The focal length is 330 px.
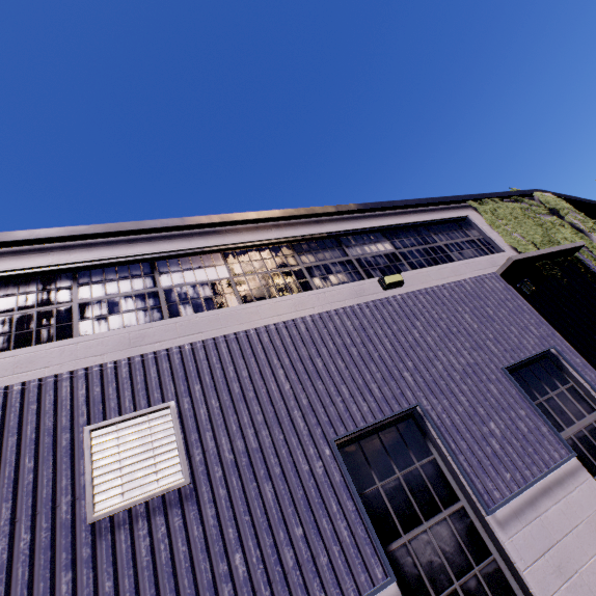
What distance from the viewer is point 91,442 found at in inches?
154

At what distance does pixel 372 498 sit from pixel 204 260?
4.68m

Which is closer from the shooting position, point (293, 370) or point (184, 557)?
point (184, 557)

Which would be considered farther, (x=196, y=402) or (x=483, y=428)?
(x=483, y=428)

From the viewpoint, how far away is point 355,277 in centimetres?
682

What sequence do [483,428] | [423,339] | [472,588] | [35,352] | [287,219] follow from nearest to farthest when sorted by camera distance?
[472,588]
[35,352]
[483,428]
[423,339]
[287,219]

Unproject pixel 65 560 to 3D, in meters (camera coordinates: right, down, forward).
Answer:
(-2.20, 2.48, 3.30)

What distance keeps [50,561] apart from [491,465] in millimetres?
5256

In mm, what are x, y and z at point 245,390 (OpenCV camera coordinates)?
(-724, 1280, 4689)

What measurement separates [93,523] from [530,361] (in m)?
7.16

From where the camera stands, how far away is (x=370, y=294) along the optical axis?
251 inches

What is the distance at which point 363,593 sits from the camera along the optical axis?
3582mm

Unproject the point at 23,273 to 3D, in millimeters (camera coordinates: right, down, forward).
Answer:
(-4270, -392, 5231)

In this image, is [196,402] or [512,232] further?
[512,232]

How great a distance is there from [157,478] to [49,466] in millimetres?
1139

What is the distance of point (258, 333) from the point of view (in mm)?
5313

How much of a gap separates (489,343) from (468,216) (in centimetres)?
449

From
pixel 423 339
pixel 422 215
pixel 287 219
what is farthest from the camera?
pixel 422 215

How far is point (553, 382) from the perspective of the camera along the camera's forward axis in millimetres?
6116

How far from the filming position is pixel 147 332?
4946 millimetres

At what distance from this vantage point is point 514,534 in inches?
166

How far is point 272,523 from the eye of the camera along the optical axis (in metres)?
3.80

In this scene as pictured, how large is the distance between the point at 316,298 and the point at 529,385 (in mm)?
4112
